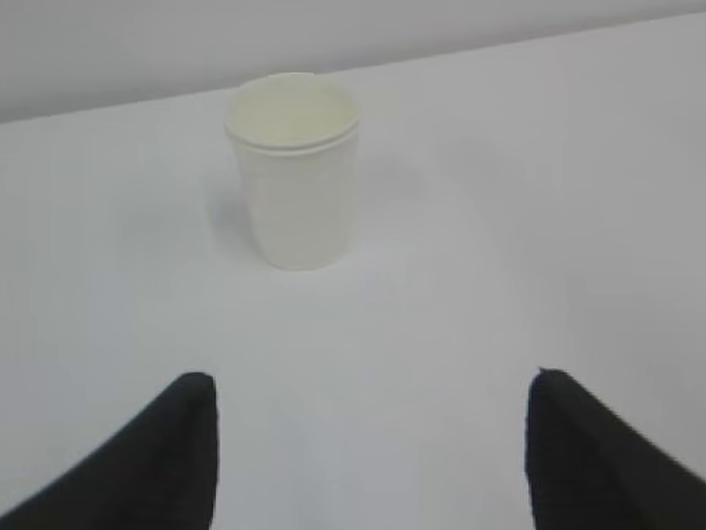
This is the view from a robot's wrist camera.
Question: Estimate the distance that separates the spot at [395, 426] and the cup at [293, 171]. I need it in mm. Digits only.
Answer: 124

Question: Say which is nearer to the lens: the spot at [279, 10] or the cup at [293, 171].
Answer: cup at [293, 171]

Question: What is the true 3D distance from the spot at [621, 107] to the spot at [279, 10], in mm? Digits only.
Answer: 269

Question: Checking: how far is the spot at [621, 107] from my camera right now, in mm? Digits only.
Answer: 507

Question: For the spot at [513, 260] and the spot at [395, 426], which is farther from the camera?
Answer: spot at [513, 260]

